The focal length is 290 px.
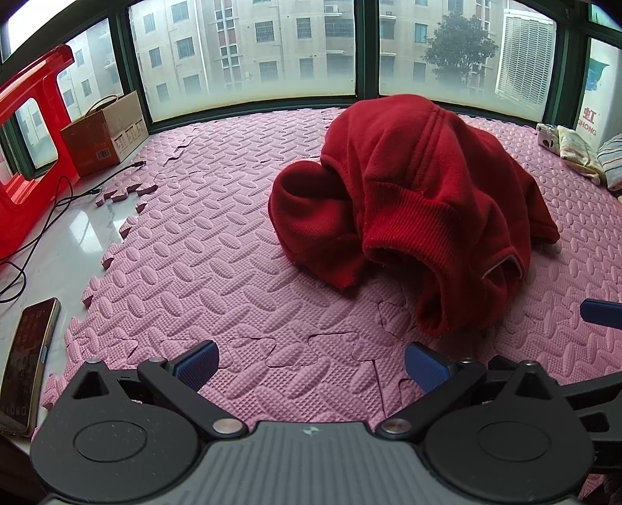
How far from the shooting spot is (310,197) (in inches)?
8.89

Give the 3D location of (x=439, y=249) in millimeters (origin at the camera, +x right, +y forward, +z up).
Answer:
(61, 129, 11)

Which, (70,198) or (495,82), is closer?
(70,198)

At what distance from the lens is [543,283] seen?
0.21 metres

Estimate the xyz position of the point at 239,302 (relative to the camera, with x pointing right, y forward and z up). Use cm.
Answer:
(-5.7, 21.9, -2.2)

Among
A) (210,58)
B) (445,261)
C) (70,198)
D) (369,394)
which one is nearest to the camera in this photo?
(445,261)

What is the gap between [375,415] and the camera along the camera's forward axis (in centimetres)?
15.3

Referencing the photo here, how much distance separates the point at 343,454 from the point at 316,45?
2.476 feet

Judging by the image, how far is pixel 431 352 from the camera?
0.12 metres

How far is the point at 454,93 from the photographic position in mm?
597

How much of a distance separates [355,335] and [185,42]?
30.32 inches

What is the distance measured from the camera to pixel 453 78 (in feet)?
1.86

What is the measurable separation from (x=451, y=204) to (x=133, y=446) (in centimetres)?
15.8

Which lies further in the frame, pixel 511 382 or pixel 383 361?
pixel 383 361

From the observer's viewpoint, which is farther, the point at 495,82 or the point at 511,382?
the point at 495,82

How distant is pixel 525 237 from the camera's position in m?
0.20

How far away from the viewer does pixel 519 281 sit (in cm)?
19.9

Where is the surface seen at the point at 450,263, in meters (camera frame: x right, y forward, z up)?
(0.067, 0.129, 0.005)

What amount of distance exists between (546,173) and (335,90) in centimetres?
52.5

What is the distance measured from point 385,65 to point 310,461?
776mm

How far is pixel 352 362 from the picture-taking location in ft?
0.58

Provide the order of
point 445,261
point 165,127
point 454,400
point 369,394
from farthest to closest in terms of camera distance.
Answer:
point 165,127, point 369,394, point 445,261, point 454,400

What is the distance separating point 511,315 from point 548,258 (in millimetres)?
114
